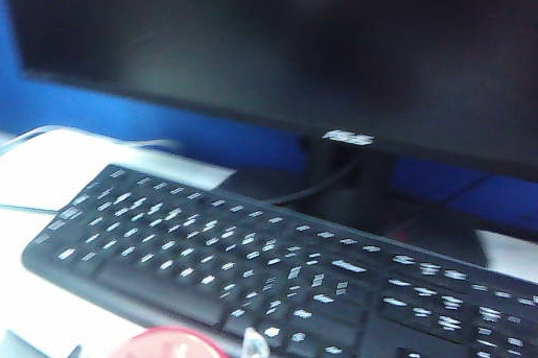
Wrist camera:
To align with the gripper, the dark monitor must be shifted in the image frame to the left.
Vertical direction in the photo, the keyboard at 388,329 to the dark monitor: up.
Best lateral move for the gripper to clear the keyboard at 388,329: left.
